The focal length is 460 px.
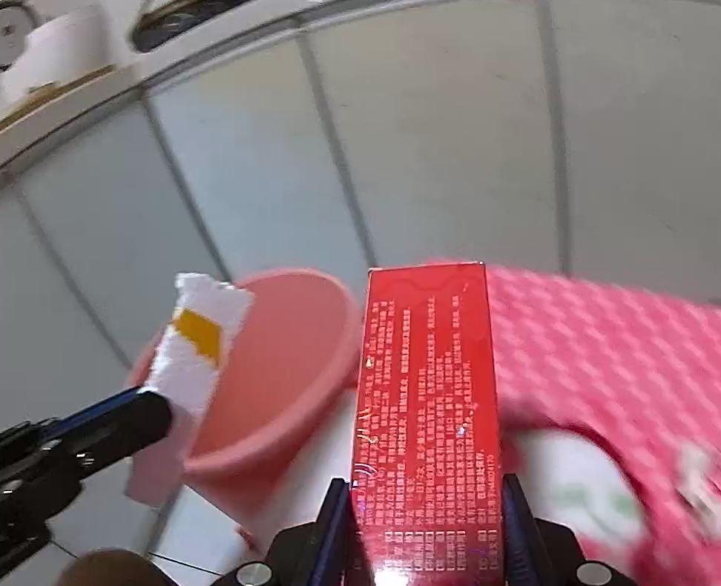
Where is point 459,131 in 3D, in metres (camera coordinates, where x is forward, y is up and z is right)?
(0.746, 0.284, 0.161)

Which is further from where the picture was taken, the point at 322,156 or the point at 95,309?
the point at 322,156

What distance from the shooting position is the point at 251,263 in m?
1.059

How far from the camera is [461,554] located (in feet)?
0.307

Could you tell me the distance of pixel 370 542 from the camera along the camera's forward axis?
0.101m

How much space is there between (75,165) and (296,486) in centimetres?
75.2

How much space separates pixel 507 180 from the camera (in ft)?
2.543

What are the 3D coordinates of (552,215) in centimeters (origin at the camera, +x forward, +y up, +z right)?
(78.6, 15.3, 34.8)

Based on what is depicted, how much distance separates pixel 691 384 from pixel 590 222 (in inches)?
24.90

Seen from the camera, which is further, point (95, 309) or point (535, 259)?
point (535, 259)

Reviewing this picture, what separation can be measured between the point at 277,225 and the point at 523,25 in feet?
2.059

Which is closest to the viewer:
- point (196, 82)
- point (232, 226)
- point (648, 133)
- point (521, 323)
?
point (521, 323)

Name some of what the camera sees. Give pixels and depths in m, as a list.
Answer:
- pink dotted cloth (682, 365): 0.223 m
- long red carton (426, 446): 0.114 m
- bin (274, 394): 0.502 m

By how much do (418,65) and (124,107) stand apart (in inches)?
22.78

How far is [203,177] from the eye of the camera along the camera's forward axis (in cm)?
94.0

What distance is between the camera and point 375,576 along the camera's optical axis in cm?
9.5

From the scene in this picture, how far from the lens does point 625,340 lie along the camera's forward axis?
0.820 feet

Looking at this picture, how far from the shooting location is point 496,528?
95 millimetres
